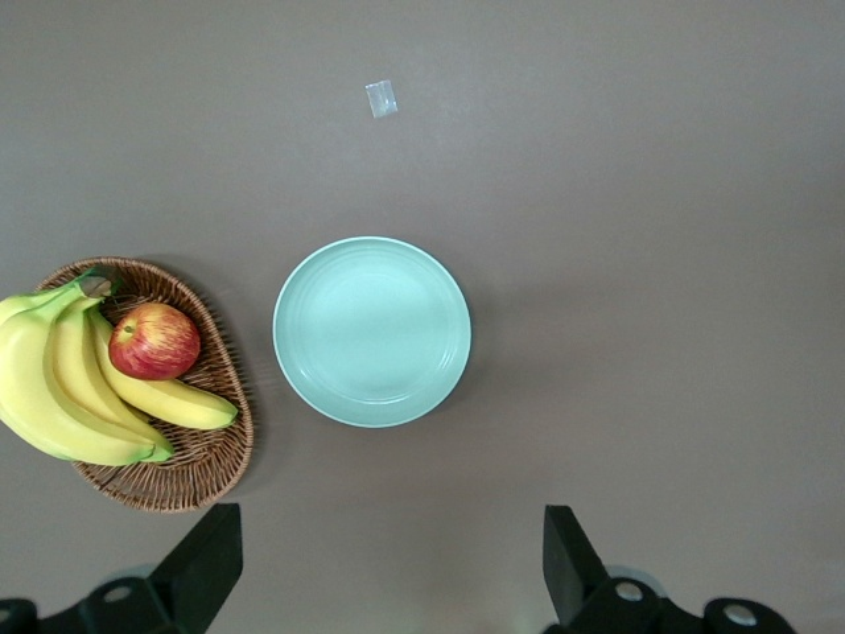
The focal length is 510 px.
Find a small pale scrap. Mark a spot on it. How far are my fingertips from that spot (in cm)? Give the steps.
Where the fingertips would meet: at (394, 516), depth ~ 16.4 cm
Small pale scrap: at (383, 99), depth ~ 47.8 cm
Ahead = object depth - fingertip depth = 47.8 - 16.4 = 31.4 cm
Right of the fingertips ~ -3.0 cm
Down from the fingertips ~ -27.1 cm
Straight-line distance = sqrt(ahead**2 + right**2 + down**2) = sqrt(31.4**2 + (-3.0)**2 + (-27.1)**2) = 41.6 cm
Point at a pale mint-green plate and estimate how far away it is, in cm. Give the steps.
Position in the image: (371, 320)
Edge pixels: (273, 332), (470, 332)
Apparent span = 470 - 273 = 197 px
Physical span ~ 19.6 cm
Distance from the camera = focal length * physical span / apparent span = 510 * 19.6 / 197 = 50.7 cm
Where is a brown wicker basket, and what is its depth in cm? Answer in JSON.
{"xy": [209, 461], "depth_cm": 55.3}
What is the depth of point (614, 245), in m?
0.509
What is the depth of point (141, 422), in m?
0.503
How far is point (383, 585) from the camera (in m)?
0.603
